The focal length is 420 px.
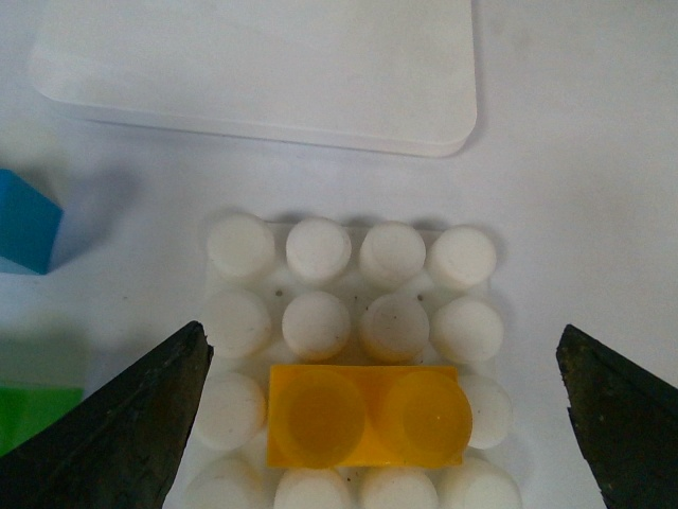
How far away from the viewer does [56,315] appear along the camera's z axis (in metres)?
0.173

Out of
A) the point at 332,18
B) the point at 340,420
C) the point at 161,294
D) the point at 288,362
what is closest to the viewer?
the point at 340,420

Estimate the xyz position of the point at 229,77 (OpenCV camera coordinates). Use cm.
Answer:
(-5.3, -8.9, 20.4)

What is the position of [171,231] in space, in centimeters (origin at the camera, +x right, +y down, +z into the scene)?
(-7.6, -1.3, 19.2)

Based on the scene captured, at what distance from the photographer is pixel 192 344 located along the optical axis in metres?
0.089

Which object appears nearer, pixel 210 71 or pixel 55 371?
pixel 55 371

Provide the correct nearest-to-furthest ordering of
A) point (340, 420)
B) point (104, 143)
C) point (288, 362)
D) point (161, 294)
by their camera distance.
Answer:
point (340, 420) < point (288, 362) < point (161, 294) < point (104, 143)

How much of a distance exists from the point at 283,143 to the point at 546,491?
0.197m

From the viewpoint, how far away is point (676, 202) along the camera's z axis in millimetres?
238

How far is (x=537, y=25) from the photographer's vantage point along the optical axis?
0.897ft

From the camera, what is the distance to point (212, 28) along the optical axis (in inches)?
8.39

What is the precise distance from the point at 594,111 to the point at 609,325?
132 millimetres

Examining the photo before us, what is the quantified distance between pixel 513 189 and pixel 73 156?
0.723ft

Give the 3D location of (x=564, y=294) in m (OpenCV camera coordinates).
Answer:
(0.111, 0.016, 0.207)

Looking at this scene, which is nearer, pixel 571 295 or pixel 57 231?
pixel 57 231

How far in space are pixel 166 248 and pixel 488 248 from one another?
14.1cm

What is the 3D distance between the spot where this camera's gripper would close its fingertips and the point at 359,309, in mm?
74

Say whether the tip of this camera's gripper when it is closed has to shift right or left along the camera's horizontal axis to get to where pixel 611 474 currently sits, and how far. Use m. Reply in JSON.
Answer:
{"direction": "right", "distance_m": 0.044}

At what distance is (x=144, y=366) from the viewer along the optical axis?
0.263 ft

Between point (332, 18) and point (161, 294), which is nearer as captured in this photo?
point (161, 294)

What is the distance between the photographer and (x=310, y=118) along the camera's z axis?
0.202 meters

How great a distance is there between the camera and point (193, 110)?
0.642 feet

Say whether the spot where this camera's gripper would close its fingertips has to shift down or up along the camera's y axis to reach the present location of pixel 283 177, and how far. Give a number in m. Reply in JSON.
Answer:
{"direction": "up", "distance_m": 0.060}

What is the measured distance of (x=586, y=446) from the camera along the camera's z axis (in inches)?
3.53

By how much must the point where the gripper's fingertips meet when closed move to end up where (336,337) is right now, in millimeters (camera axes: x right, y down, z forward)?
(-11, 10, 57)

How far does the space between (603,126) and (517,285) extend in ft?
0.410

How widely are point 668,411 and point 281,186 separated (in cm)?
17.2
